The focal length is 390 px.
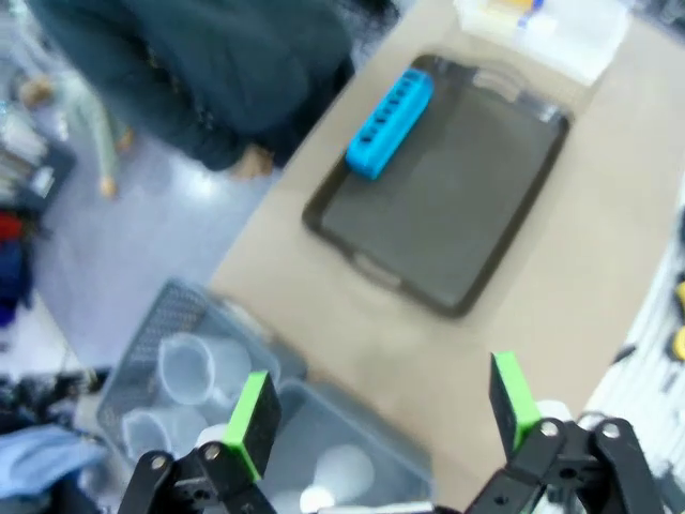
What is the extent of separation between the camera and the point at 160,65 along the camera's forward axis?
48.4cm

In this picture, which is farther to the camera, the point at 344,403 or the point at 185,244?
the point at 185,244

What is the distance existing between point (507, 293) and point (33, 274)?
9.551 ft

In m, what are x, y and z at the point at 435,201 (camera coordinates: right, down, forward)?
(0.133, -0.091, 0.561)

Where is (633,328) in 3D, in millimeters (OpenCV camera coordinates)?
(513, 116, 553)

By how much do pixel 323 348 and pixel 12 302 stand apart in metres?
2.756

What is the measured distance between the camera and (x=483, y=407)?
0.486 metres

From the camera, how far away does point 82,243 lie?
6.549 ft

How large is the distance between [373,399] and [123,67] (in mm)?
588

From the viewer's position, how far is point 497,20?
547 millimetres

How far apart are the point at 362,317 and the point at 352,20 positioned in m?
1.819

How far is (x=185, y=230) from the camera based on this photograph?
69.96 inches

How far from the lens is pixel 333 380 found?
1.801 ft

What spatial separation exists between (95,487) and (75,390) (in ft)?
3.946

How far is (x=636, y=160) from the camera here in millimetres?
492

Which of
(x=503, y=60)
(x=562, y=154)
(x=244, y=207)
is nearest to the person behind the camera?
(x=562, y=154)

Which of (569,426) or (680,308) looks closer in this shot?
(569,426)

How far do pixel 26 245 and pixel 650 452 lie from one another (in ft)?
11.040

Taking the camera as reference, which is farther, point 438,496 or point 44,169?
point 44,169

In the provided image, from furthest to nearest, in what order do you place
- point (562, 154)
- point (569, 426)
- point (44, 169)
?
point (44, 169) > point (562, 154) > point (569, 426)

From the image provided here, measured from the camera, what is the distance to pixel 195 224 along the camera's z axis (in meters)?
1.769

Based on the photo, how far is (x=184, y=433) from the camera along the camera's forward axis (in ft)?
1.670

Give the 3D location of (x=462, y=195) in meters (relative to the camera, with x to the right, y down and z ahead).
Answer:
(0.174, -0.100, 0.552)
